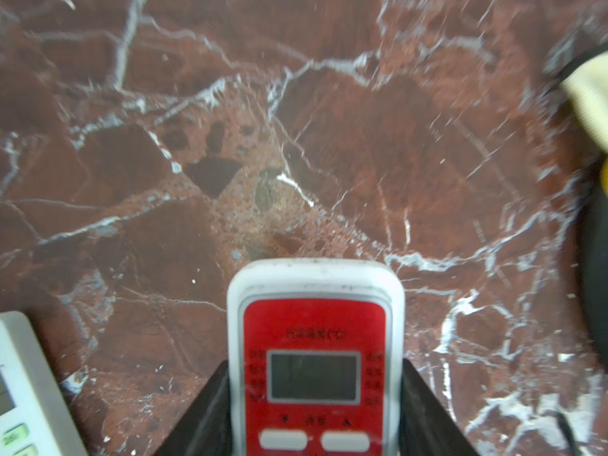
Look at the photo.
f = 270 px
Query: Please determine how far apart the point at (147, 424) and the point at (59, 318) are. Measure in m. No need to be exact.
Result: Close to 0.07 metres.
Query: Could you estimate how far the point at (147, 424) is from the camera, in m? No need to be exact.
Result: It's about 0.15 metres away.
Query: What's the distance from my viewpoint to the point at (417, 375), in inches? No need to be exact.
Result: The point at (417, 375) sits about 3 inches away.
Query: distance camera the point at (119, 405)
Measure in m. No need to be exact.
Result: Around 0.15 metres.
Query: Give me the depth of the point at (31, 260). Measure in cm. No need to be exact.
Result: Close to 15 centimetres.
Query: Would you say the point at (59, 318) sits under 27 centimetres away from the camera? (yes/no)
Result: Yes.
